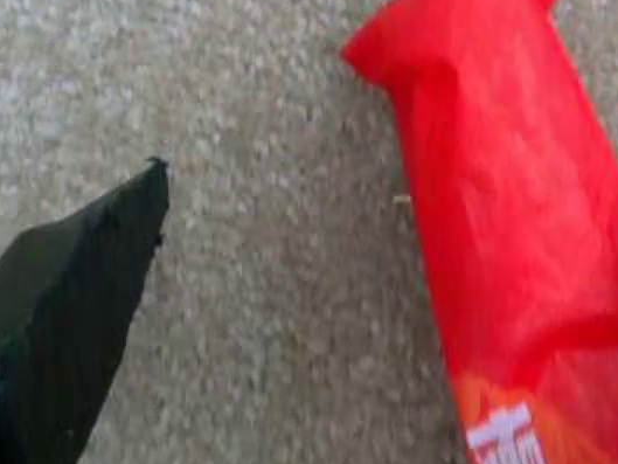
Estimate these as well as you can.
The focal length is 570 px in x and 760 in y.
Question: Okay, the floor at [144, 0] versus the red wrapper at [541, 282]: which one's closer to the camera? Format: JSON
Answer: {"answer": "red wrapper"}

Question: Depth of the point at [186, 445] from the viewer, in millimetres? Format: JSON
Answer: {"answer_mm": 128}

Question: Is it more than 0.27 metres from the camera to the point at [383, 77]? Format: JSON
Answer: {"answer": false}

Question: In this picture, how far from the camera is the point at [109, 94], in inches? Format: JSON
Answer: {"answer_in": 5.5}

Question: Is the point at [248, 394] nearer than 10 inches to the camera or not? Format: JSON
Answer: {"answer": true}

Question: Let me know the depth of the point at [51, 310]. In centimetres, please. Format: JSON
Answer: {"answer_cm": 8.7}

